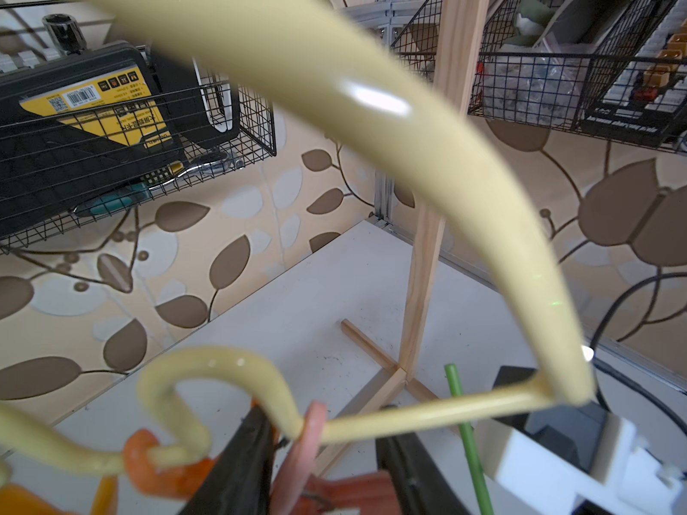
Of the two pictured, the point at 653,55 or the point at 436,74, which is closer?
the point at 436,74

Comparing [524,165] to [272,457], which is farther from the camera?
[524,165]

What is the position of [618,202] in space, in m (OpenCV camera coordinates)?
(0.411, -0.078, 0.458)

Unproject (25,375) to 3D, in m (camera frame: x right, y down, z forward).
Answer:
(-0.474, 0.165, 0.398)

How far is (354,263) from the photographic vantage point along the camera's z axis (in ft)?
2.164

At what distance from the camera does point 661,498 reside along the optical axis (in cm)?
12.4

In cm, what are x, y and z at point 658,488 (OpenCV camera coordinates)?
(12.7, 8.8, 12.5)

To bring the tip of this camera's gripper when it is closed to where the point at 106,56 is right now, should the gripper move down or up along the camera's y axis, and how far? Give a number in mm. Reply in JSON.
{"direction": "up", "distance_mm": 188}

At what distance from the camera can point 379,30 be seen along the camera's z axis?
568 mm

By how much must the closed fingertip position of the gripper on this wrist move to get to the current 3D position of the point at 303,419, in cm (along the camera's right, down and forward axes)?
(-0.5, -0.8, -1.5)

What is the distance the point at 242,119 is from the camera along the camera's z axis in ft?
1.189

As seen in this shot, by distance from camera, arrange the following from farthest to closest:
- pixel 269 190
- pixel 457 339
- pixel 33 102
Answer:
pixel 269 190, pixel 457 339, pixel 33 102

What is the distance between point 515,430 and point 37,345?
589 millimetres

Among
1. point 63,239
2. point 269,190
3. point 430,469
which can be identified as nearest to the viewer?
point 430,469

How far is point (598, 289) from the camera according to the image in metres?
0.531

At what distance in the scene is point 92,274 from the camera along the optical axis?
0.405 metres

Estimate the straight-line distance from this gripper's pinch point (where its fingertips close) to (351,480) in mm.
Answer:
23

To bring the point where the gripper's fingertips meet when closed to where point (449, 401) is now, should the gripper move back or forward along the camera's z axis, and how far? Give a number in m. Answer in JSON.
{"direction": "back", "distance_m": 0.017}

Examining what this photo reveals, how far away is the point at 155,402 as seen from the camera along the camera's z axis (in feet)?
0.247

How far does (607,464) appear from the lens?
0.374 ft

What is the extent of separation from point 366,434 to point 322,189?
60.7 cm

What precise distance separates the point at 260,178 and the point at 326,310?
0.885 ft

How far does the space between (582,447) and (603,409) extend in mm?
17

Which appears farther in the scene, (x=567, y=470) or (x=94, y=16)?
(x=94, y=16)

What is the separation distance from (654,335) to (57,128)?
80.2cm

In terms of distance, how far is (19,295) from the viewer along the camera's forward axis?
357mm

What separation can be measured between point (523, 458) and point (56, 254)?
531mm
